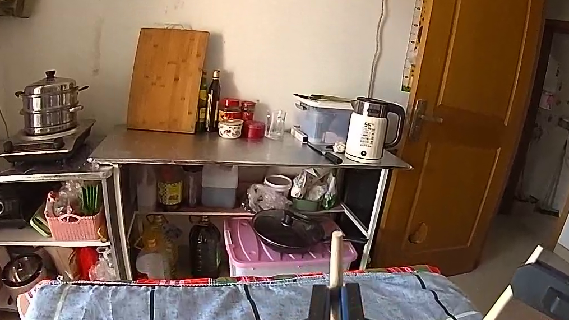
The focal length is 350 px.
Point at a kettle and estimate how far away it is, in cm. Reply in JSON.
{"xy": [367, 131], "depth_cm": 126.2}
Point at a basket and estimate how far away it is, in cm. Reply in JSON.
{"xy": [72, 227], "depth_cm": 93.4}
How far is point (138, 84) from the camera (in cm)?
121.0
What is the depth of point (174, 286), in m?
0.52
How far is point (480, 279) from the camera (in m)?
2.02
